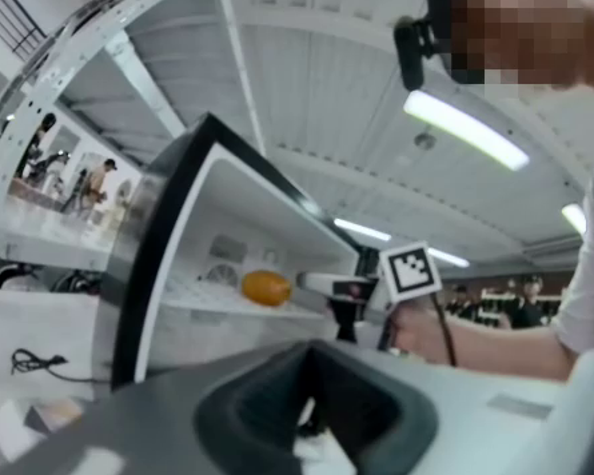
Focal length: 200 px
the spot at (397,186) depth (from camera): 2.8 m
farther one between the spot at (374,60) and the spot at (292,163): the spot at (292,163)
proximity winner the spot at (143,316) vs the spot at (319,59): the spot at (143,316)
camera-nearest of the spot at (126,186) and the spot at (299,196): the spot at (299,196)
